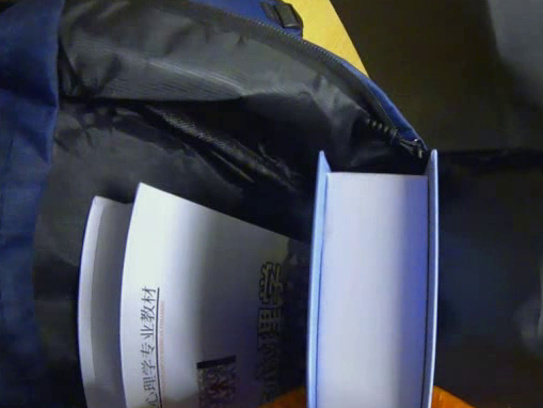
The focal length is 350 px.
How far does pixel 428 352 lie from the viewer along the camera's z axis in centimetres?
8.7

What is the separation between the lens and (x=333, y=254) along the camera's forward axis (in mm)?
106

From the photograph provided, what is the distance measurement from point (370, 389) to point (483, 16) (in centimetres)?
38.8

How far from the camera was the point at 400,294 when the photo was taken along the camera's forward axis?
0.095 metres

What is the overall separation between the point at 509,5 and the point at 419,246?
0.337m

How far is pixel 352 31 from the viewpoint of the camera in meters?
0.362

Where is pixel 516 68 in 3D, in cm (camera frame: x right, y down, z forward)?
(26.1, -19.3, 28.7)

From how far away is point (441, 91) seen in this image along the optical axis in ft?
1.246

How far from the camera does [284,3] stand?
0.256 m

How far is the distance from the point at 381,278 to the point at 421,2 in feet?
1.166

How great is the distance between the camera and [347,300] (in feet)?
0.328

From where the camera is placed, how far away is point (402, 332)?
0.300 ft

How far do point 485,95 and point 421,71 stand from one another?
89 mm

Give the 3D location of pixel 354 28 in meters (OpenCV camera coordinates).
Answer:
(0.081, -0.247, 0.357)

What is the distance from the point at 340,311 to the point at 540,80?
0.391 metres

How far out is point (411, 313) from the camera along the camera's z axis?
0.303 ft

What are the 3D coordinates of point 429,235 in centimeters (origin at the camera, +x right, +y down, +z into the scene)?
(4.9, 1.1, 9.8)
